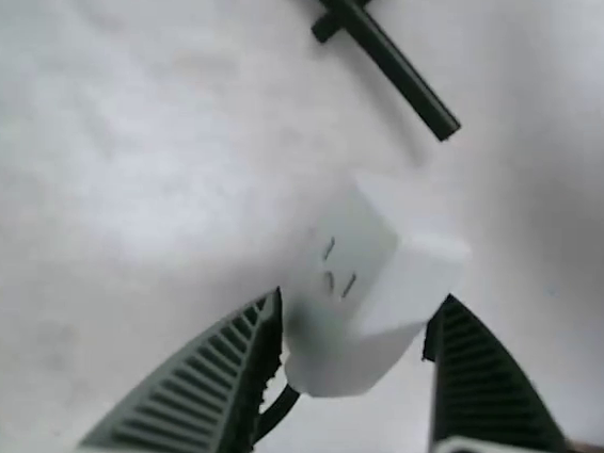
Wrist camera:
How far does the camera sit from the white outlet socket at (368, 275)?
Options: 35 millimeters | 21 millimeters | 97 millimeters | 58 millimeters

97 millimeters

How far would I have to move to get from the spot at pixel (44, 178) to the white outlet socket at (368, 275) in a straight line?
Options: 581 millimeters | 302 millimeters | 82 millimeters | 157 millimeters

82 millimeters

distance camera the spot at pixel (238, 83)
Options: 107 millimeters | 54 millimeters

107 millimeters

Depth to the spot at pixel (64, 280), please.
Options: 133 millimeters | 71 millimeters

133 millimeters

What's the range from the camera to the spot at pixel (440, 50)?
Options: 185 millimeters | 104 millimeters

104 millimeters

Depth reading at the spot at pixel (261, 2)?
Options: 26 millimeters | 99 millimeters | 51 millimeters | 193 millimeters

99 millimeters

For this image, determine the depth of the spot at pixel (44, 178).
Options: 258 millimeters | 25 millimeters | 54 millimeters | 118 millimeters

118 millimeters

